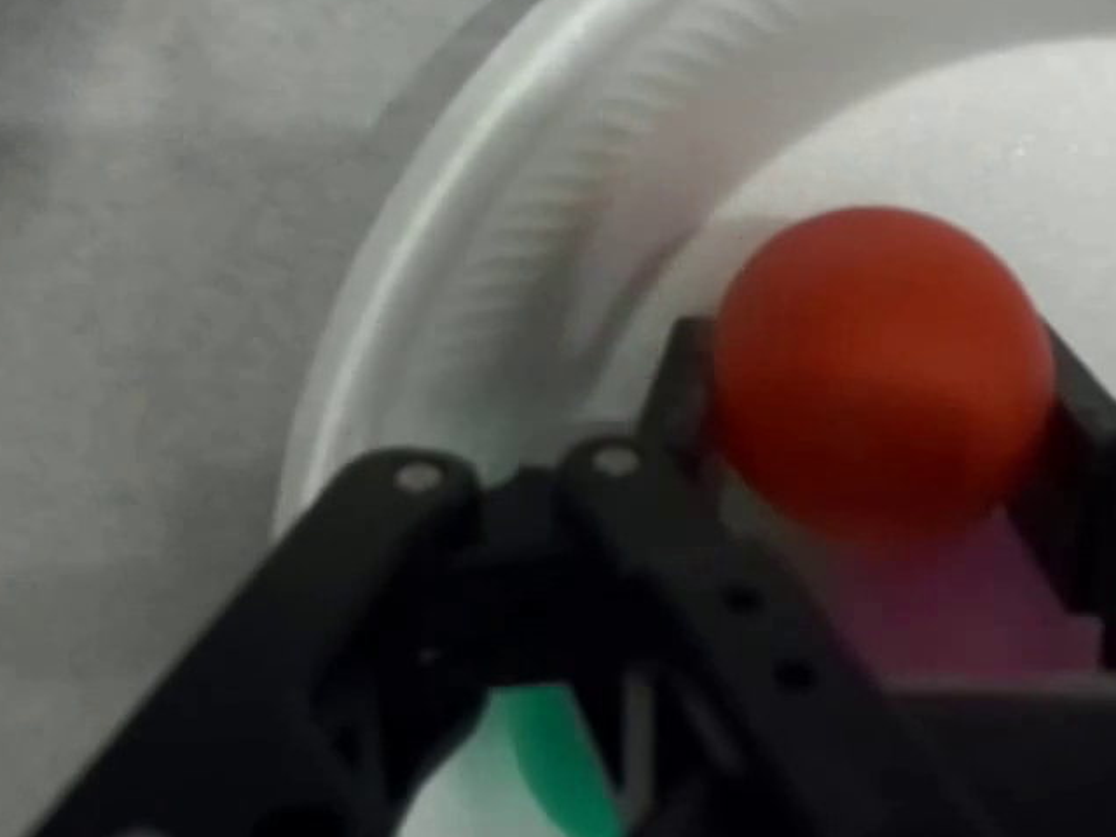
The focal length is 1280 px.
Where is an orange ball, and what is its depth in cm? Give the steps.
Pixel: (877, 341)
Edges: (713, 375), (1052, 375)
Span in the image = 1052 - 713 = 339 px
Physical span ≈ 3.8 cm
Depth = focal length × physical span / span in the image = 1280 × 3.8 / 339 = 14.3 cm
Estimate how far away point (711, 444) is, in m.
0.146
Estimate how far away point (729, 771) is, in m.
0.083
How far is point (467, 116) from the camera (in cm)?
14.8
